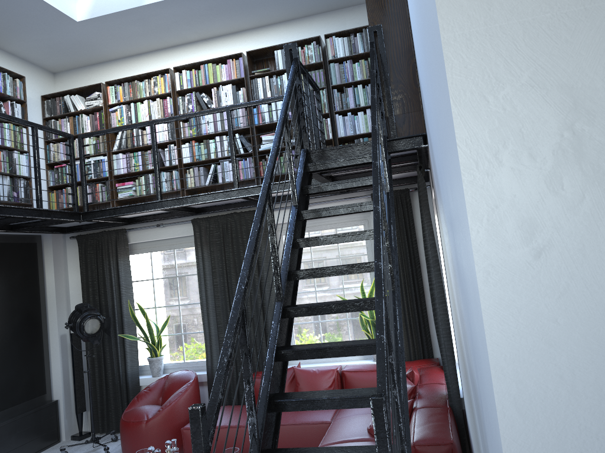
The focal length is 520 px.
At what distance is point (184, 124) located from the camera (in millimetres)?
6015

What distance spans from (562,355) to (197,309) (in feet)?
18.5

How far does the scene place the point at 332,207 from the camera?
316 centimetres

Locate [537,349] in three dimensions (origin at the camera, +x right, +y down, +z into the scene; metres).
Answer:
(0.44, 0.27, 0.98)

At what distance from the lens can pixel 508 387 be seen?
99 centimetres

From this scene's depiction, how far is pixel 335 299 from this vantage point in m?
5.86

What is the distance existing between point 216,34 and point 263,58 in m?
0.66

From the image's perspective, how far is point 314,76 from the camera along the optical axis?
5672 mm

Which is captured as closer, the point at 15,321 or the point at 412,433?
the point at 412,433

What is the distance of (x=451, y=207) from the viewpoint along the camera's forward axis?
5.30 feet

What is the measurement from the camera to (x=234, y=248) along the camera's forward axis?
5942 millimetres

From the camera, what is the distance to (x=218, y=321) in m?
5.88

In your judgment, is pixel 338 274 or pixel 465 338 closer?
pixel 465 338

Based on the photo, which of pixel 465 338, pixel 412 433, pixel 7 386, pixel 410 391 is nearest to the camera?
pixel 465 338

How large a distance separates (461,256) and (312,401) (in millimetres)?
1072

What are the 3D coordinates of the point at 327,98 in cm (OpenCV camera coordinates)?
(27, -114, 560)

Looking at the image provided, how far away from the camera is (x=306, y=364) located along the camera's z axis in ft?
19.1

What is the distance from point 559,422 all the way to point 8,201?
18.5 feet

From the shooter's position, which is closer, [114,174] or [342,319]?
[342,319]

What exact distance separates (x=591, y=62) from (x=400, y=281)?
4625 millimetres

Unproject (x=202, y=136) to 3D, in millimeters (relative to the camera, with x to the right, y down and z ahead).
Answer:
(-1130, -785, 5945)

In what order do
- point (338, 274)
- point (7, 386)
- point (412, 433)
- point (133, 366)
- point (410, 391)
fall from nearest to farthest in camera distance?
point (338, 274)
point (412, 433)
point (410, 391)
point (7, 386)
point (133, 366)

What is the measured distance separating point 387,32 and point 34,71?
4761 millimetres
